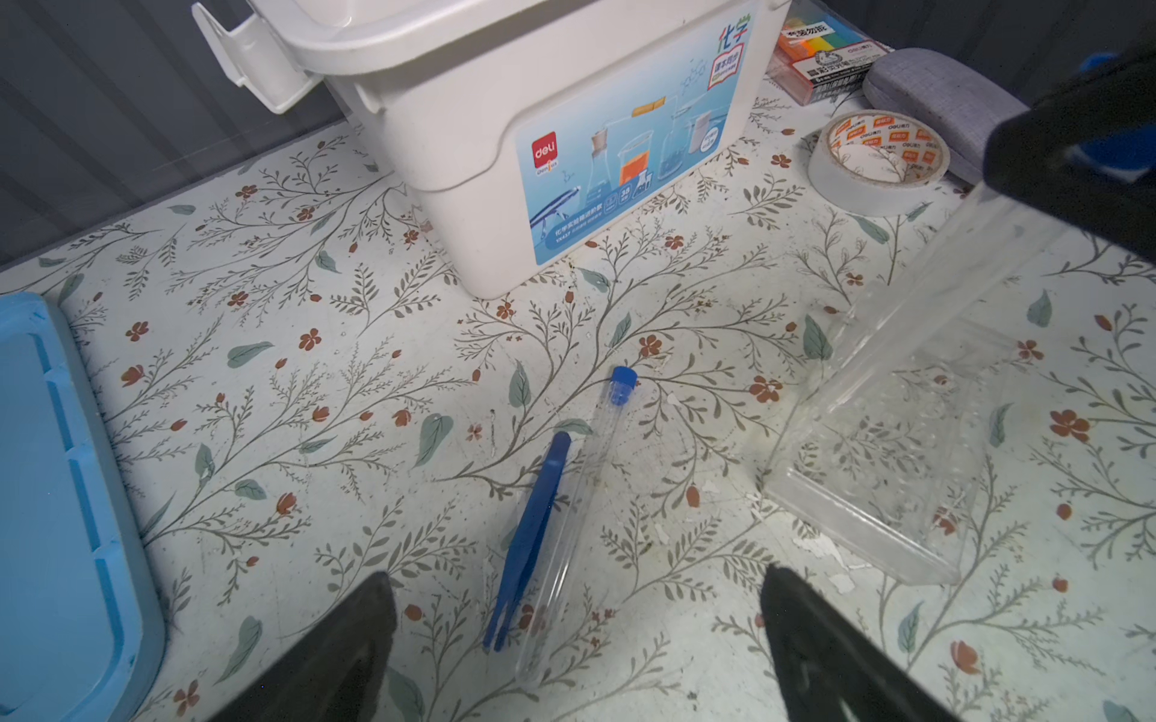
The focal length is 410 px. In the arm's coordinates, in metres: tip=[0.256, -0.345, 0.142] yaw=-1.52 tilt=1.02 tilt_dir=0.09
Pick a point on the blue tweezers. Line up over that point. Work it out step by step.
Blue tweezers: at (530, 531)
Going straight down, the gripper lands at: (591, 612)
Error right in the image: about -0.029 m
Error up in the image: about 0.034 m
Image right, in the arm's axes = (cos(yaw), sin(yaw)) = (cos(-1.52), sin(-1.52)) = (0.051, -0.999)
Image up, in the arm's axes = (-sin(yaw), cos(yaw)) = (0.999, 0.051)
Move = error right * image right + error up * image up = -0.029 * (0.051, -0.999) + 0.034 * (0.999, 0.051) = (0.032, 0.031) m
New position = tip + move = (0.256, -0.345) + (0.032, 0.031) = (0.288, -0.314) m
Length of the move = sqrt(0.032^2 + 0.031^2) = 0.045 m
Already lined up (within 0.02 m)? 0.045 >= 0.02, so no
